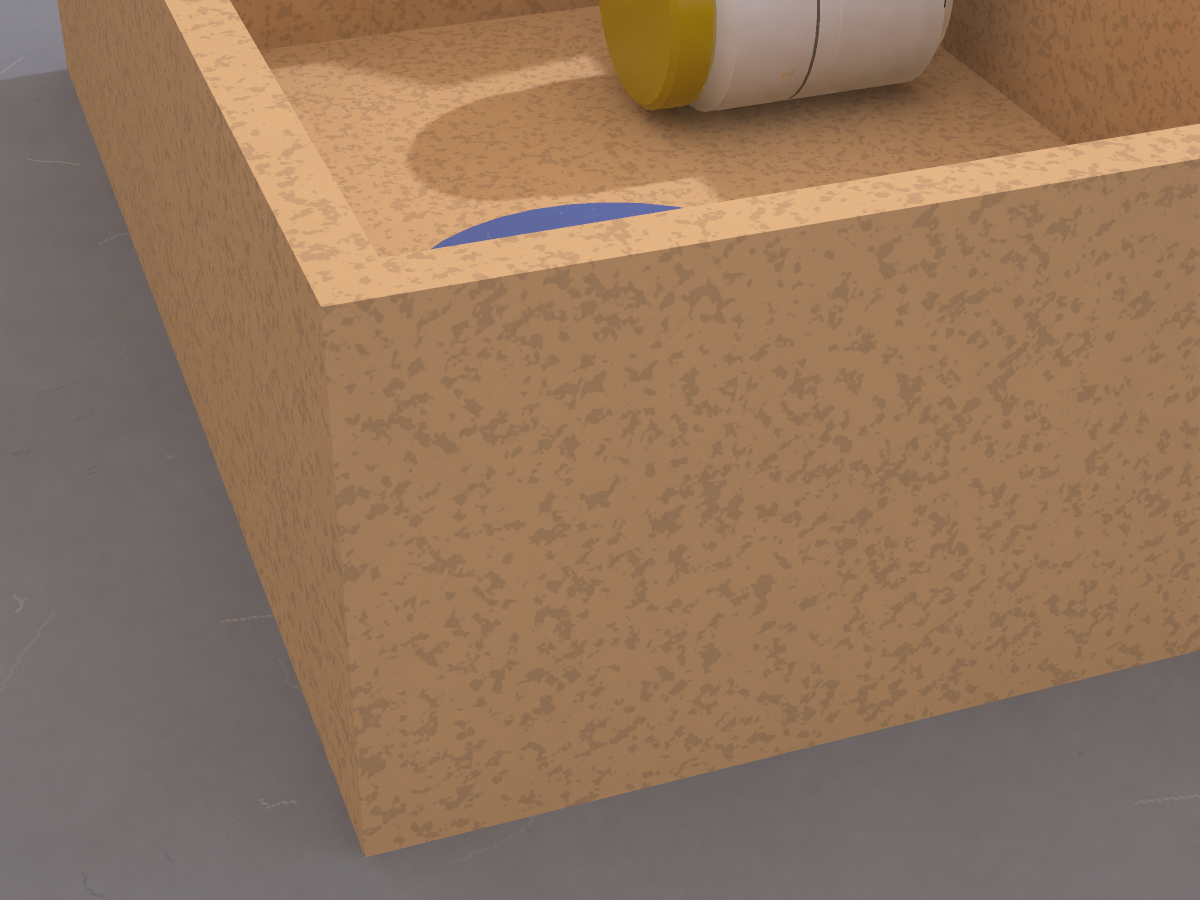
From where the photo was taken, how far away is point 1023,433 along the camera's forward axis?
1.303 ft

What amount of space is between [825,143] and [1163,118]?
0.348 feet

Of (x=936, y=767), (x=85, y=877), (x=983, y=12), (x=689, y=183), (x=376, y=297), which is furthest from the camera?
(x=983, y=12)

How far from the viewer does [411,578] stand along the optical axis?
0.36 m

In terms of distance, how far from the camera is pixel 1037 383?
392 millimetres

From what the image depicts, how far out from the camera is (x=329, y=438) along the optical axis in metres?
0.35

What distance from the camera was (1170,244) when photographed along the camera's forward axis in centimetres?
38.5

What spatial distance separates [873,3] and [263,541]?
29.3cm

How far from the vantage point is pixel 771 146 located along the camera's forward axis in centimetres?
65.3

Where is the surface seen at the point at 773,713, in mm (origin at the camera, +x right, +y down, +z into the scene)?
(34, 52, 414)

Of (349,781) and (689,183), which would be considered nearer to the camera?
(349,781)

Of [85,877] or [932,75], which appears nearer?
[85,877]

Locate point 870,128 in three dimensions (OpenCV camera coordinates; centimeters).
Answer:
(8.6, -10.3, 66.5)

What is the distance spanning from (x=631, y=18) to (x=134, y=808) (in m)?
0.34

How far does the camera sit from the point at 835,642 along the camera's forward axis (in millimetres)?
409

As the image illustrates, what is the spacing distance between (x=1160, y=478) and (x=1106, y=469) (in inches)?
0.56

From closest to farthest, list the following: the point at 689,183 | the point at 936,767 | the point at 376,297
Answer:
the point at 376,297 < the point at 936,767 < the point at 689,183

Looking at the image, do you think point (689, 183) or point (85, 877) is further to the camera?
point (689, 183)

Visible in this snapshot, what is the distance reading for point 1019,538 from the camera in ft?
1.35

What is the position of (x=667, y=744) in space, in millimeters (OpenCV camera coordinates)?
(13, 58, 408)

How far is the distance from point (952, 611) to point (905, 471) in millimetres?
40

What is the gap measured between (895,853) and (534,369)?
0.402 feet

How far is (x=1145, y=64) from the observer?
1.989 feet
